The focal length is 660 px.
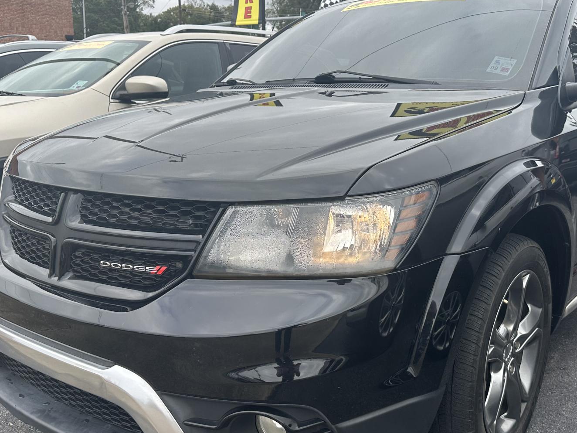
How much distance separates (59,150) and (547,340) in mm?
1832

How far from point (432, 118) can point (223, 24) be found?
22.0 ft

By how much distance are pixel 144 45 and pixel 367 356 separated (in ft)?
13.4

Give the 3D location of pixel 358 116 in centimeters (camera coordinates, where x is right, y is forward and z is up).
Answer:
(22, 208, 32)

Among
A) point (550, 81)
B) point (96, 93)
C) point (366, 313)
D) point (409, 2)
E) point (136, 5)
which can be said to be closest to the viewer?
point (366, 313)

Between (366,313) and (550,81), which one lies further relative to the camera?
(550,81)

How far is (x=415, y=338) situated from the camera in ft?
5.43

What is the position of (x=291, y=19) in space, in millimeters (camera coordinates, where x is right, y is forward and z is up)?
(37, 6462, 1916)

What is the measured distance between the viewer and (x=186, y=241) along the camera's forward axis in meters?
1.69

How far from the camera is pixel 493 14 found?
9.11 feet

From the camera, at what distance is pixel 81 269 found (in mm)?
1854

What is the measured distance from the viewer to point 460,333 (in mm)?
1808

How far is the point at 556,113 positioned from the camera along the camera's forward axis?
2.38 metres

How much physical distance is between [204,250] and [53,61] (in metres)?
4.25

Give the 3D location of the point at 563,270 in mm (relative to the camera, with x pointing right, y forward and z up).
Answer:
(1056, 2459, -207)

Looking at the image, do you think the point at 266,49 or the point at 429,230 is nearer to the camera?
the point at 429,230

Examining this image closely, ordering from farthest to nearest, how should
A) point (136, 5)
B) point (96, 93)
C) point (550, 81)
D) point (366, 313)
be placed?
1. point (136, 5)
2. point (96, 93)
3. point (550, 81)
4. point (366, 313)

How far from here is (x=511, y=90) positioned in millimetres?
2356

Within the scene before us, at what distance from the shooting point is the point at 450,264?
5.63 feet

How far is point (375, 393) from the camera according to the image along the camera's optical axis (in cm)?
164

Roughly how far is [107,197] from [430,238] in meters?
0.87

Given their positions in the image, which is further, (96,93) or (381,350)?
(96,93)

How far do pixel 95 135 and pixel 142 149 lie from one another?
33 cm
